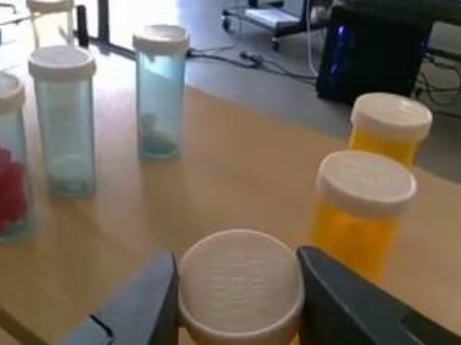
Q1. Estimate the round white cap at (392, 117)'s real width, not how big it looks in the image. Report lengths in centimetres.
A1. 2.6 centimetres

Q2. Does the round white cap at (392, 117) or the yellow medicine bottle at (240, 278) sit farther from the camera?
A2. the round white cap

